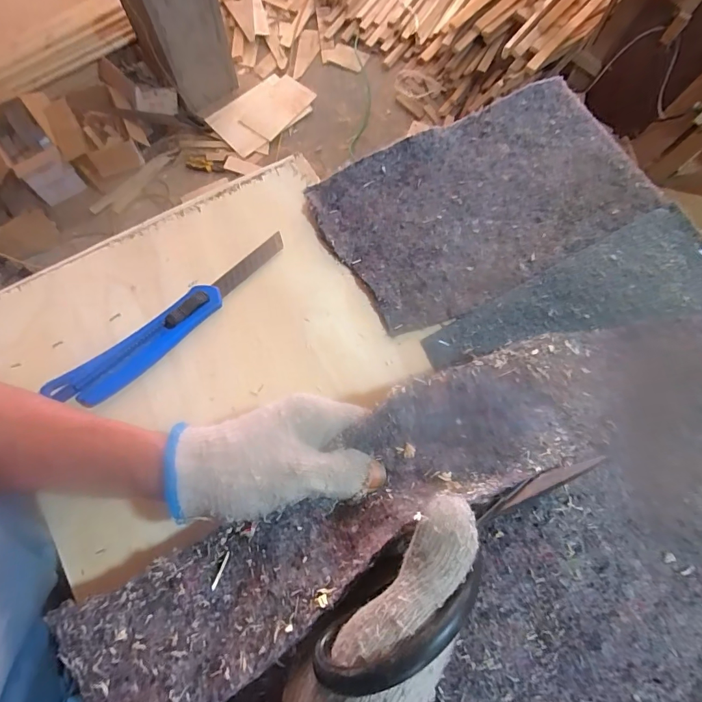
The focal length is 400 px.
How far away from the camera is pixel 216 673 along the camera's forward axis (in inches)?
7.73

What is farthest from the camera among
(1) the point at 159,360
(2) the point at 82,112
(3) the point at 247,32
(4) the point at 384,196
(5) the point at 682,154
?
(3) the point at 247,32

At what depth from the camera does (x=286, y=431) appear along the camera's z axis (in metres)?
0.240

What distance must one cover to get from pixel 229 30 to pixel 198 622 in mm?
2387

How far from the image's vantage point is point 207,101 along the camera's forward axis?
1.764 metres

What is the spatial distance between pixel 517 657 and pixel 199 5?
6.399 ft

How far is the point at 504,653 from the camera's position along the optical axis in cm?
23.5

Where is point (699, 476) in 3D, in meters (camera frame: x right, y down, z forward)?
(0.227, 0.082, 0.259)

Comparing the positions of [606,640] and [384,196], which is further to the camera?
[384,196]

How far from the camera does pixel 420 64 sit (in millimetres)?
1630

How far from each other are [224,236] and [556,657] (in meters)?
0.402

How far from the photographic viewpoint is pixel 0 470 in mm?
249

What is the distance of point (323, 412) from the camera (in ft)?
0.832

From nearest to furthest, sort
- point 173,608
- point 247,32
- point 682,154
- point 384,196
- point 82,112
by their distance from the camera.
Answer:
point 173,608
point 384,196
point 682,154
point 82,112
point 247,32

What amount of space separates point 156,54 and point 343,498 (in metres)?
1.986

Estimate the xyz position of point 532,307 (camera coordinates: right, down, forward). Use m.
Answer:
(0.159, -0.038, 0.349)

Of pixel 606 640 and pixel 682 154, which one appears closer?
pixel 606 640

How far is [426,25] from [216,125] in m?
0.975

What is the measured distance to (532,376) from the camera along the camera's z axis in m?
0.269

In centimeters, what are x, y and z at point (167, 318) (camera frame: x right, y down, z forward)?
(-15.5, -2.7, 33.6)

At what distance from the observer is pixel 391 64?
1.685 meters

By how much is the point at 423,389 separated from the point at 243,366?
0.162 m

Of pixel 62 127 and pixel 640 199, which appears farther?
pixel 62 127
